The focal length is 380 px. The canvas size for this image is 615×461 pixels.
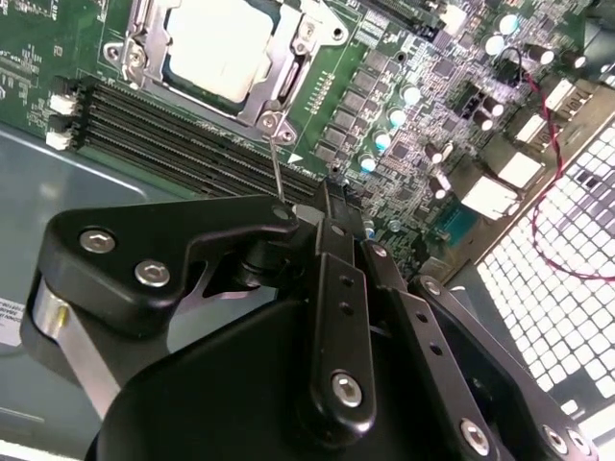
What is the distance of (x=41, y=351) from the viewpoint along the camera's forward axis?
0.259 feet

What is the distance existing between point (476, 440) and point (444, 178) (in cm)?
17.1

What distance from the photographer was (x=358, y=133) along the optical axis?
0.663 feet

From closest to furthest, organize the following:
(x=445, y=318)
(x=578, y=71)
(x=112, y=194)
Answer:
(x=445, y=318), (x=578, y=71), (x=112, y=194)

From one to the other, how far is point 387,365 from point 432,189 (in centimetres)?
15.1

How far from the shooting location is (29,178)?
0.187 meters

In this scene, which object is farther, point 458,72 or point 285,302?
point 458,72

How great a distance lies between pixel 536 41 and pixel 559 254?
0.328 feet

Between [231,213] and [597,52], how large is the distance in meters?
0.185

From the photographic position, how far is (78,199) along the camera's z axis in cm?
19.2

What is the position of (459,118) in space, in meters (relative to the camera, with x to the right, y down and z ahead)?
(0.079, -0.057, 0.195)

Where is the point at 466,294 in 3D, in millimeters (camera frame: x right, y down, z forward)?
(83, 34, 197)

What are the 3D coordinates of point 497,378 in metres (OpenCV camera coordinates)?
(0.046, 0.036, 0.091)

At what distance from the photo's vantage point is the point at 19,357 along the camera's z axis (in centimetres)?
12.3

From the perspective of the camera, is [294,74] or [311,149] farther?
[311,149]

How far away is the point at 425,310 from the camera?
97 millimetres

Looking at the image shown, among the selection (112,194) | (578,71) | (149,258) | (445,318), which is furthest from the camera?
(112,194)

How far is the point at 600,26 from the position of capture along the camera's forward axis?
16.8cm

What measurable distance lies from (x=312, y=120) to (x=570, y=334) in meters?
0.147

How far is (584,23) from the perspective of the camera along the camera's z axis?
17.1 cm

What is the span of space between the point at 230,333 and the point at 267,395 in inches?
0.56

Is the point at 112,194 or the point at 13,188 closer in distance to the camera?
the point at 13,188

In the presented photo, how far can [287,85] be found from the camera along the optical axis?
186 millimetres
